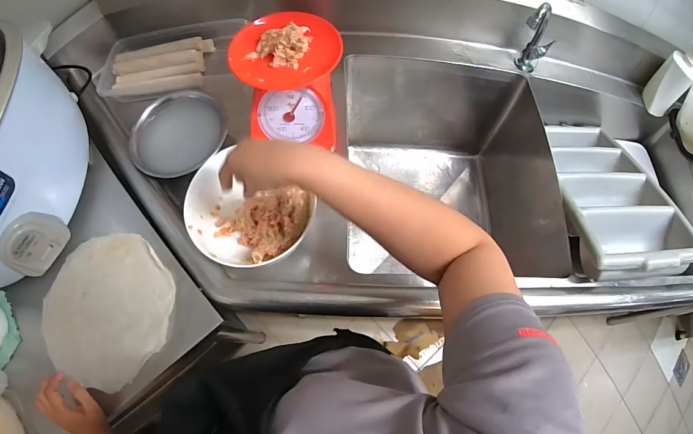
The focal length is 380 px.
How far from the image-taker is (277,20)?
528 mm

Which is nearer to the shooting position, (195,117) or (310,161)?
(310,161)

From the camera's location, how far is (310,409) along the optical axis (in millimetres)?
247

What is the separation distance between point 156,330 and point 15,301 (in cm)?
31.7

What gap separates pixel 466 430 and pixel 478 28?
0.788 meters

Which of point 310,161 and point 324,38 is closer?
point 310,161

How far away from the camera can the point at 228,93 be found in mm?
708

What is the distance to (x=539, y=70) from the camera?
0.713 meters

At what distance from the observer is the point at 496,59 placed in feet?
2.364

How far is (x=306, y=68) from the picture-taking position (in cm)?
51.3

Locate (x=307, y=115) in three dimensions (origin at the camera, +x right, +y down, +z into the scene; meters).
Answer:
(-0.058, -0.163, 0.589)

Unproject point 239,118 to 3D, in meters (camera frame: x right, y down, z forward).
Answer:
(-0.209, -0.201, 0.719)

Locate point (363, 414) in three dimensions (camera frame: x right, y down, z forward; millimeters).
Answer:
(17, 131, 228)

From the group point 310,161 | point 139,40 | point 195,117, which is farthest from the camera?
point 139,40

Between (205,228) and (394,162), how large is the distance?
0.625m

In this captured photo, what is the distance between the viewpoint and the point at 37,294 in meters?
0.461

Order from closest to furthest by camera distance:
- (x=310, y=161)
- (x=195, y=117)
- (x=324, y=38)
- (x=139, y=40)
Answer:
(x=310, y=161), (x=324, y=38), (x=195, y=117), (x=139, y=40)

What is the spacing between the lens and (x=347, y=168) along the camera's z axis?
1.234ft

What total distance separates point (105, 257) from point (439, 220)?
0.476m

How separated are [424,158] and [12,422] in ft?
3.708

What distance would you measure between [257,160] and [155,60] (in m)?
0.477

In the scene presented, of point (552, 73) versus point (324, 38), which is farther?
point (552, 73)

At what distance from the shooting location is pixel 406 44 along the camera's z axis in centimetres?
72.5
